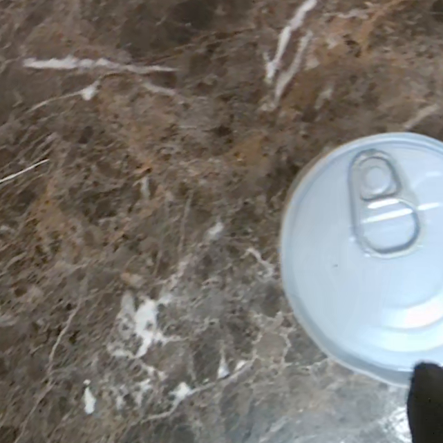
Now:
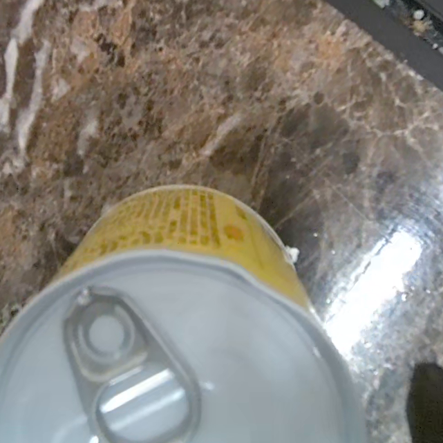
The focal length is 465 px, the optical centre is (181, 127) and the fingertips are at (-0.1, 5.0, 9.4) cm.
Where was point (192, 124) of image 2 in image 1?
[400, 105]
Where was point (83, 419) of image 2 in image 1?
[349, 225]
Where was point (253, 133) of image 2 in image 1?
out of view
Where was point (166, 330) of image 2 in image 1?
[410, 183]
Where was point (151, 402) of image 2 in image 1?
[391, 225]
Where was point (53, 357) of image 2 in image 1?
[337, 184]
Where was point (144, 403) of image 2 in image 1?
[386, 224]
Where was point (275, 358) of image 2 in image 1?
out of view
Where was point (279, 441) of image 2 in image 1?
out of view
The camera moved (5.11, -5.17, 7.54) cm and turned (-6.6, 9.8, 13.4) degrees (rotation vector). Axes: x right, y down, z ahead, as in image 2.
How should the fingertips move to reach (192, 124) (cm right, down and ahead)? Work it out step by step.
In image 1: (400, 105)
Lens distortion: small
Without the rotation = (400, 105) rotated by (6.6, -9.8, -13.4) degrees = (296, 15)
Parallax in y = 15 - 124 = -109 px
Pixels from centre = 15 - 127 = -112 px
Depth = (focal length · move down - pixels from centre · move ahead) / parallax = (465 · (-5.17) - (-112) · 7.54) / (-109) = (-2404.05 - (-844.48)) / (-109) = -1559.57 / (-109) = 14.3 cm
Right of the camera = (x - centre x) · depth / focal length = (192 - 181) · 14.3 / 465 = 0.3 cm
Down from the camera = (y - centre y) · depth / focal length = (124 - 127) · 14.3 / 465 = -0.1 cm
Offset = (right, down, depth) - fingertips = (0.3, -0.1, 14.3) - (-0.1, 5.0, 9.4) = (0.4, -5.1, 4.9) cm
If I closed now, would that point be between the fingertips? no
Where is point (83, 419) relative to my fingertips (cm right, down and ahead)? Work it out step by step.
In image 1: (349, 225)
Lens distortion: small
Without the rotation = (349, 225) rotated by (6.6, -9.8, -13.4) degrees = (273, 137)
Parallax in y = 137 - 419 = -282 px
Pixels from centre = 137 - 127 = 10 px
Depth = (focal length · move down - pixels from centre · move ahead) / parallax = (465 · (-5.17) - 10 · 7.54) / (-282) = (-2404.05 - 75.4) / (-282) = -2479.45 / (-282) = 8.8 cm
Right of the camera ≈ -1.9 cm
Down from the camera ≈ 5.2 cm
Offset = (right, down, depth) - fingertips = (-1.9, 5.2, 8.8) - (-0.1, 5.0, 9.4) = (-1.8, 0.2, -0.6) cm
If I closed now, would that point be between the fingertips? yes
